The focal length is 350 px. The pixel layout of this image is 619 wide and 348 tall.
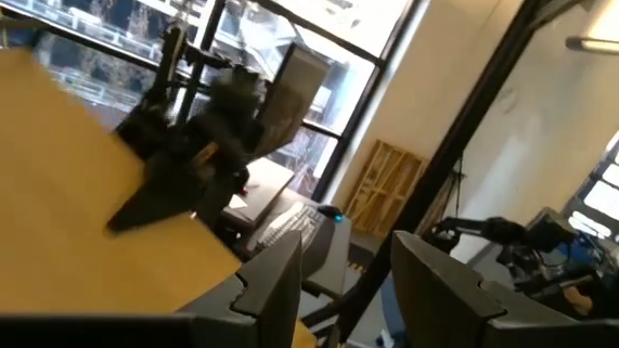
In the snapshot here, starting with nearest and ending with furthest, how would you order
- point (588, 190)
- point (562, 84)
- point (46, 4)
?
1. point (46, 4)
2. point (562, 84)
3. point (588, 190)

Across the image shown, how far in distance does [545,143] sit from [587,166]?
49.4 cm

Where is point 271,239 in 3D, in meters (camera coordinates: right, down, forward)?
(-0.119, 0.203, 1.091)

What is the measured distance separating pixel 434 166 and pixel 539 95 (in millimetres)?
3320

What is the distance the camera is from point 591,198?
363.2 centimetres

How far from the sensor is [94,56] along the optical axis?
9.459ft

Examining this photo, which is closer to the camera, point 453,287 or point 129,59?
point 453,287

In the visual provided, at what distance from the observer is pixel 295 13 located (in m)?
3.31

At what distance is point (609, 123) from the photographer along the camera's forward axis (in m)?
3.28

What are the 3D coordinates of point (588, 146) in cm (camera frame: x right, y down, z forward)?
(269.6, -26.2, 334.1)

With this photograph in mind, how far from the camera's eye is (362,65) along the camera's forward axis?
3.61 metres

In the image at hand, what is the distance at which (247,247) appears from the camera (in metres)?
1.02

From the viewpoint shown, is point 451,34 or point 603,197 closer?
point 451,34

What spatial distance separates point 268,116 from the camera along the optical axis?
3.199ft

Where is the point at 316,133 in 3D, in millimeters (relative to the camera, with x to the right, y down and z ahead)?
(69, -426, 3767)

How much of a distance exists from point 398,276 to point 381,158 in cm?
366.3

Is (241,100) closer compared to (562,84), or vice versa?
(241,100)

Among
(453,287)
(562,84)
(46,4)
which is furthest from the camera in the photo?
(562,84)

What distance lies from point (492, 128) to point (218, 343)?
148.53 inches

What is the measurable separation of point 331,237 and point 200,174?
1.02 metres

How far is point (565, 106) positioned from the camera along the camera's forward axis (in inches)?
128.31

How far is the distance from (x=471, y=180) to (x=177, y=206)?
11.963ft

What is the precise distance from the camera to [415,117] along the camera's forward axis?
3582 millimetres
